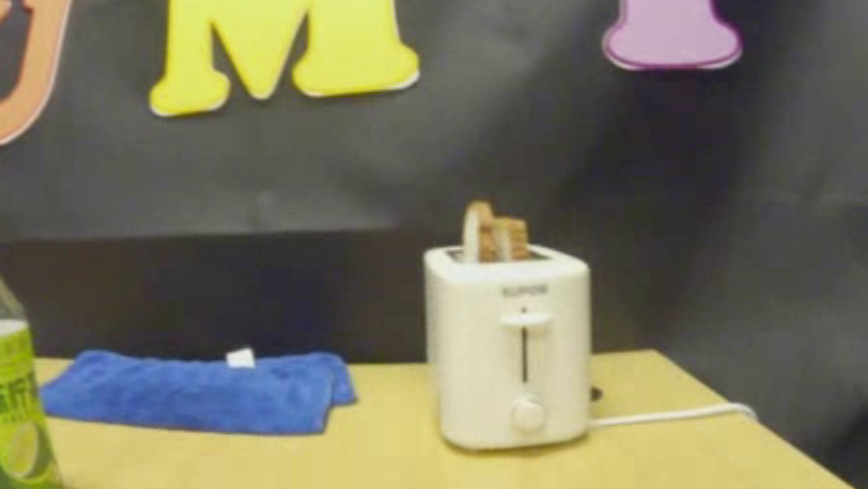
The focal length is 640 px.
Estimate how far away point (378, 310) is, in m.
0.796
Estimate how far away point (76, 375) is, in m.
0.703
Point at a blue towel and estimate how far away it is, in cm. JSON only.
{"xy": [213, 396], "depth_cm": 64.1}
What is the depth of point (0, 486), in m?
0.332
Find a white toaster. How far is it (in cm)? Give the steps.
Position in the image: (506, 308)
Opposite edges: (426, 349), (590, 343)
Apparent span = √((590 - 426)² + (349 - 343)²) = 164 px
True span ≈ 13.4 cm
Depth = focal length × true span / apparent span = 640 × 13.4 / 164 = 52.3 cm
